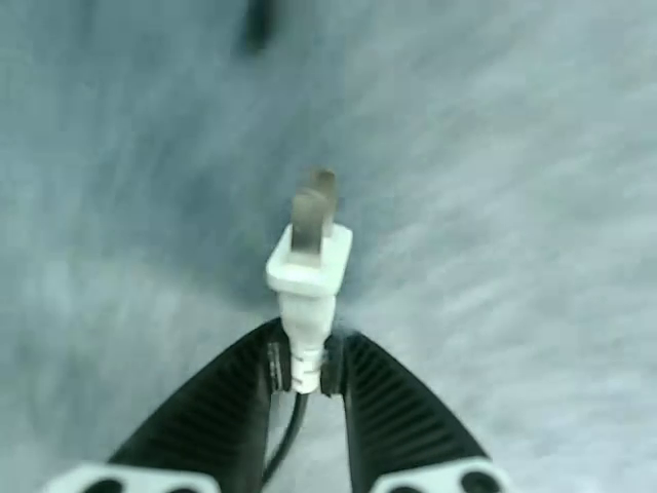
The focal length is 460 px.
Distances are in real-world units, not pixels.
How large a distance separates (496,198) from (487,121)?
0.019 metres

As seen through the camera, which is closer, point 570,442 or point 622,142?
point 622,142

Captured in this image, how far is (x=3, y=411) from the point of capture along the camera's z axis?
137mm

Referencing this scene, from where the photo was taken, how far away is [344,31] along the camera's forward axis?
0.100 metres

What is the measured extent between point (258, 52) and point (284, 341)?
0.067 metres

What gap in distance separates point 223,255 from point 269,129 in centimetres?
3.4

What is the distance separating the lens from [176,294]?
0.405ft

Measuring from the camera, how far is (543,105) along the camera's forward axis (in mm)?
105

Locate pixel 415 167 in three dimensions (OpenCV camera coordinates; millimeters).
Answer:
(18, -19, 110)

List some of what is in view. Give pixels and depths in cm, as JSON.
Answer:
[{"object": "plug", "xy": [307, 262], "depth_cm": 9.2}]

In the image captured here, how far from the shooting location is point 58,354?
0.130 meters

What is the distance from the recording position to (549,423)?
137mm

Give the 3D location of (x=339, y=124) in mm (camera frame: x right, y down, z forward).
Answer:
(0, -28, 106)

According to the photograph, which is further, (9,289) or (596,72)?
(9,289)

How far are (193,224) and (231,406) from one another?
4.7 centimetres

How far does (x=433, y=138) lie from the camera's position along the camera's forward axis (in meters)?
0.107

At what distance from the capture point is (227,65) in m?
0.104
